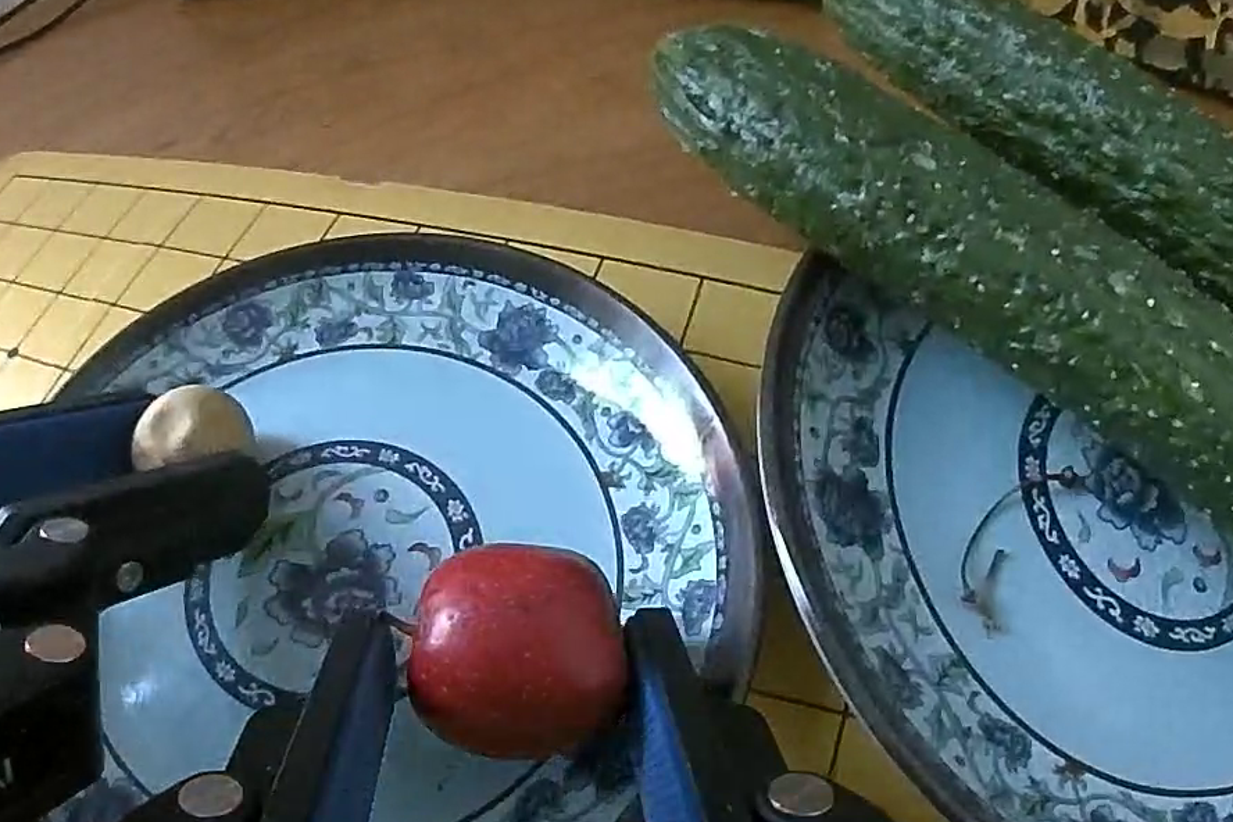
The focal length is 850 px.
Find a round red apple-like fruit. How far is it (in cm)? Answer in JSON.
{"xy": [515, 649], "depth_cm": 9.9}
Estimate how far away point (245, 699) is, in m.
0.133
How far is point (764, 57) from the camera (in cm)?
14.5
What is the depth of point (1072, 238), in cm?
11.4
